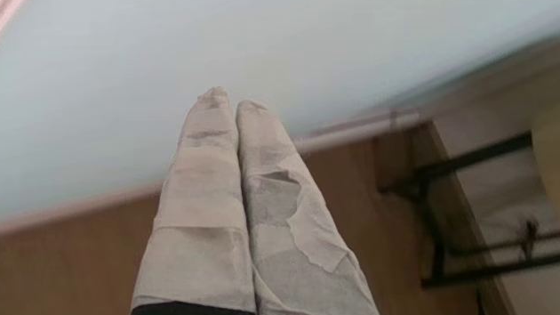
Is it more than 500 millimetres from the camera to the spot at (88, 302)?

Yes

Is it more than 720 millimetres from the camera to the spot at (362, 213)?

Yes

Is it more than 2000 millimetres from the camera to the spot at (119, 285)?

No

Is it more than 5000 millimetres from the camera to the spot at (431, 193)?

No

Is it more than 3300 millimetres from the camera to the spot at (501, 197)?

No

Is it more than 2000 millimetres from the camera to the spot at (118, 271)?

No

